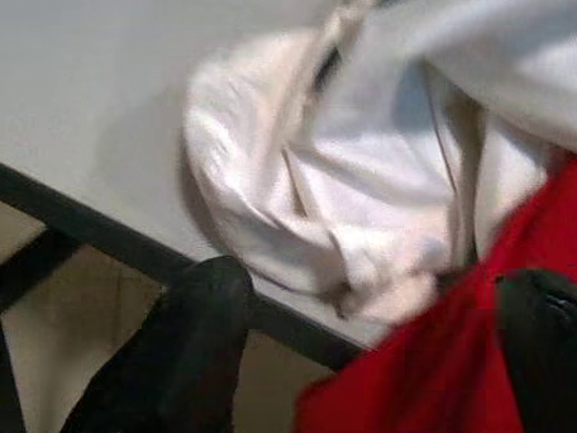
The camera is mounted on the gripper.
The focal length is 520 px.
Question: Let me know the depth of the white cloth seen at (337, 196). No need to be exact. Reply in plain English.
Answer: The camera sees the white cloth seen at (337, 196) at a depth of 6 inches.

Question: Let me know the depth of pixel (136, 218). No need to be exact. Reply in plain English.
Answer: The camera sees pixel (136, 218) at a depth of 6 inches.

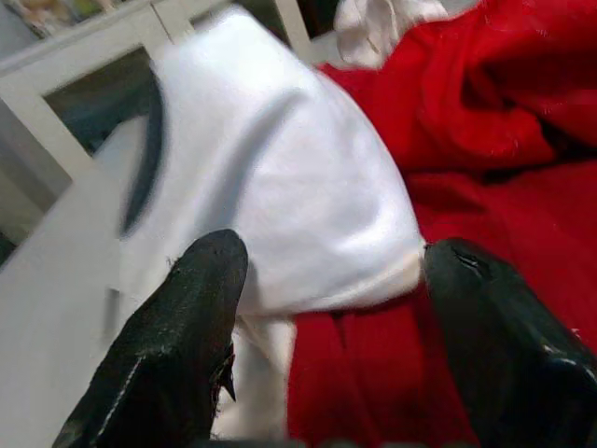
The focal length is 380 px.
Question: Let me know the depth of the white garment seen at (279, 188). No need to be exact. Reply in plain English.
Answer: The camera sees the white garment seen at (279, 188) at a depth of 4 inches.

Question: Let me know the depth of pixel (247, 286). No need to be exact. Reply in plain English.
Answer: The camera sees pixel (247, 286) at a depth of 5 inches.

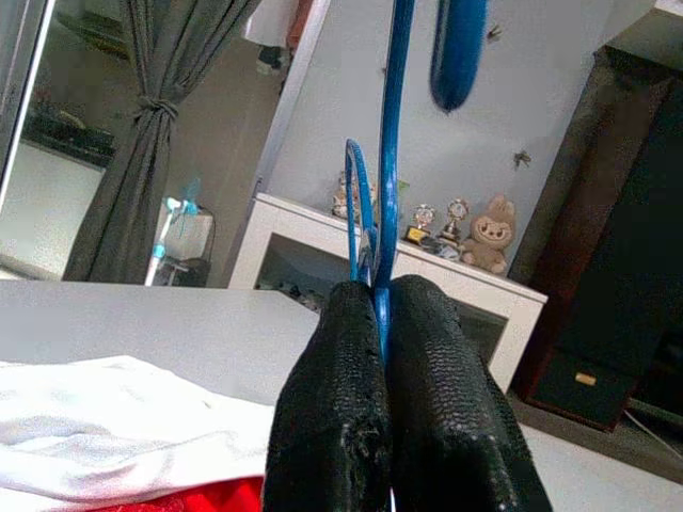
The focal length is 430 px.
Question: Let me know the depth of the blue rod seen at (391, 160). No need to be exact. Reply in plain English.
Answer: The camera sees the blue rod seen at (391, 160) at a depth of 3 inches.

Question: Let me know the depth of pixel (178, 34). No need to be exact. Reply in plain English.
Answer: The camera sees pixel (178, 34) at a depth of 52 inches.

